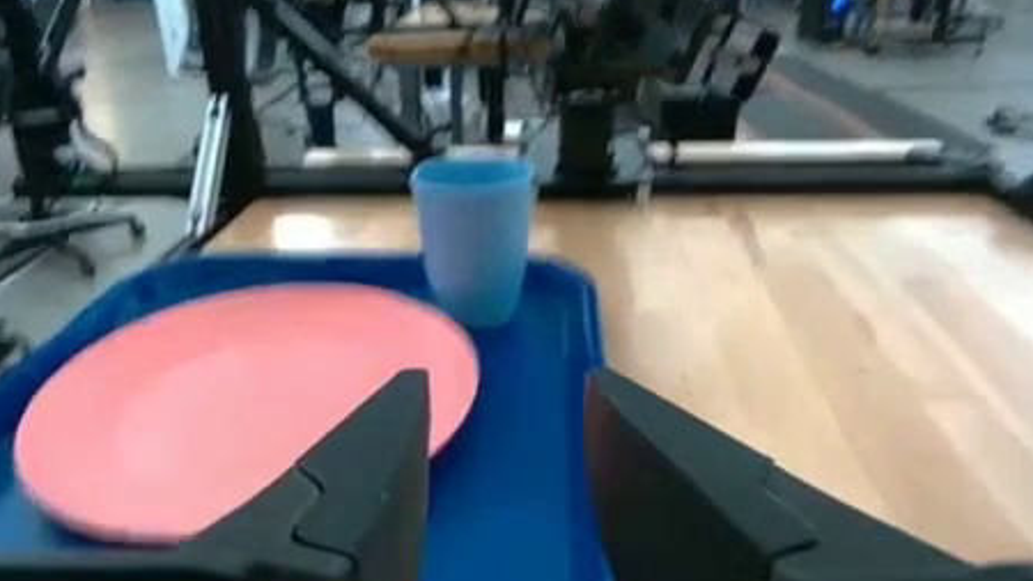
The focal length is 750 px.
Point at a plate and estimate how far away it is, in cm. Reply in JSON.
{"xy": [177, 416], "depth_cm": 40.1}
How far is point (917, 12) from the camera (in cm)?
467.2
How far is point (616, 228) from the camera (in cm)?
65.2
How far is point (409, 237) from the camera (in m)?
0.668
